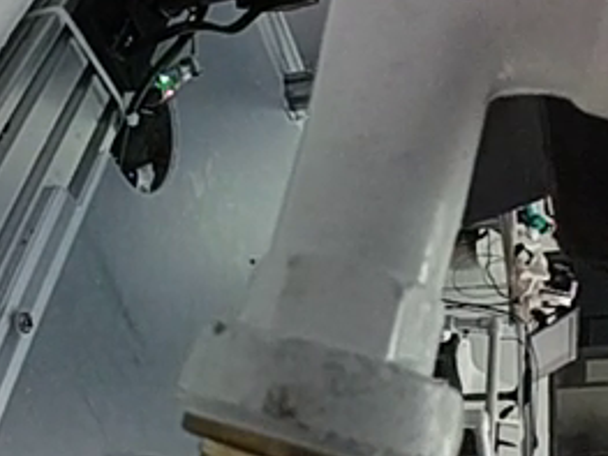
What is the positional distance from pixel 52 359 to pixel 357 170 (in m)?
0.363

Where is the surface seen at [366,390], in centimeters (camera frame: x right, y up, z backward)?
(0.5, -1.4, -6.6)

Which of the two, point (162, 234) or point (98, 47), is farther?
point (162, 234)

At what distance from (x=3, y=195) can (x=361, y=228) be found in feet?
1.120

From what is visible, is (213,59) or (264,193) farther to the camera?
(264,193)

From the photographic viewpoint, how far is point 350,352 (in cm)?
6.8

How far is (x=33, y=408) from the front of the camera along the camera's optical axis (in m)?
0.380

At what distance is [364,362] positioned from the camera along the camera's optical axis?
2.64 inches

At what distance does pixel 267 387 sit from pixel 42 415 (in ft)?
1.169

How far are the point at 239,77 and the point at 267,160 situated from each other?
0.283 feet

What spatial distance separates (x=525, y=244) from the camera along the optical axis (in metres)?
3.003

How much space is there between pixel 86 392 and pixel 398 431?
39.1 centimetres

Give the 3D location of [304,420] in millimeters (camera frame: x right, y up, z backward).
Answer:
(0, -16, -65)

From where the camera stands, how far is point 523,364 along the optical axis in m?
2.572

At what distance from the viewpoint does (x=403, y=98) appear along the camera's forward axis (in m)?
0.077

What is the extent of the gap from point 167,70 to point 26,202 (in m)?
0.179

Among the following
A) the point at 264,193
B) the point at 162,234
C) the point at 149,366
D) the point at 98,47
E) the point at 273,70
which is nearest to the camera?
the point at 98,47

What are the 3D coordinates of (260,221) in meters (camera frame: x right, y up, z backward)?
(-0.039, 0.006, -0.707)

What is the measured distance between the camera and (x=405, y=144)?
0.076 meters

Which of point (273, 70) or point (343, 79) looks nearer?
point (343, 79)

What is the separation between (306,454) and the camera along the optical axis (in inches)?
2.56

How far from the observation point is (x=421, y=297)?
0.239 ft

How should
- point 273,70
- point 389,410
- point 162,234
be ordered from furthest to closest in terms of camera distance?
point 273,70 > point 162,234 > point 389,410
